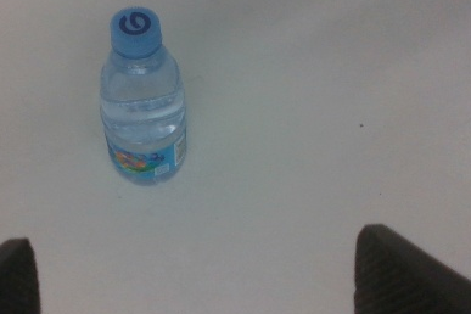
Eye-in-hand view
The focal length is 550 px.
[request] Give your best guess for how wide the bottle at (143,93) is.
[reply] About 0.059 metres
